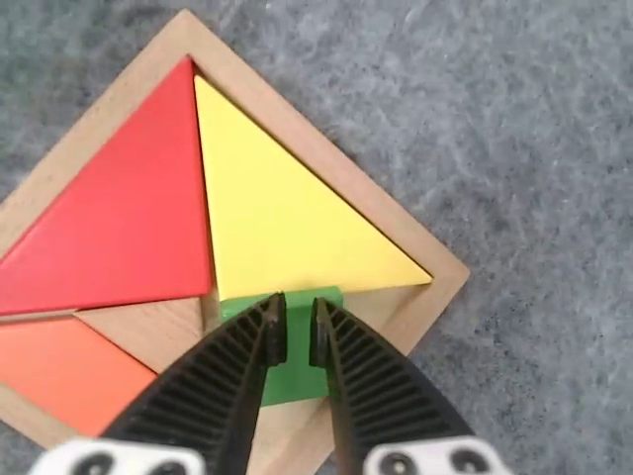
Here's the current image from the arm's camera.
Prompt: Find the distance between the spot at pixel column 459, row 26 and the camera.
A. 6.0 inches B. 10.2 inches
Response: A

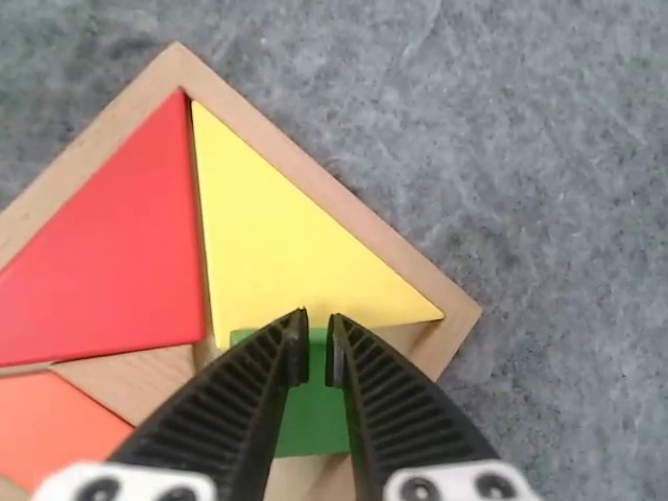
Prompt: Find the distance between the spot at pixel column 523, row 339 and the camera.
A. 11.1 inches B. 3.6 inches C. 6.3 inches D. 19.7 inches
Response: C

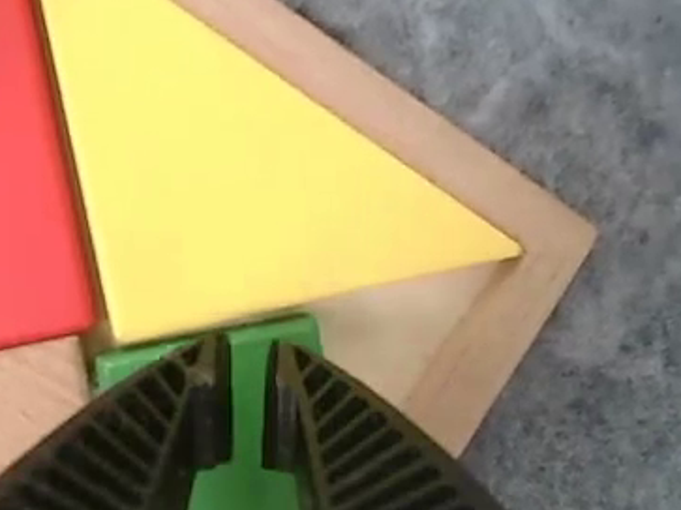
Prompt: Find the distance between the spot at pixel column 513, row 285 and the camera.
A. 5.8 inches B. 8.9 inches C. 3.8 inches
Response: A

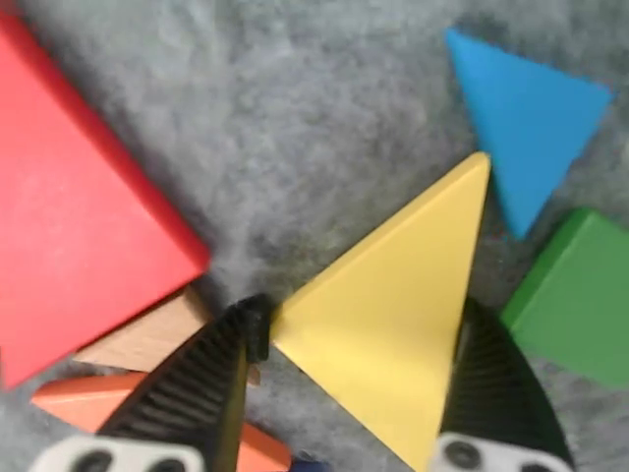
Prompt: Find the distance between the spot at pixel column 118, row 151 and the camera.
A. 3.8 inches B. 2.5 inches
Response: A

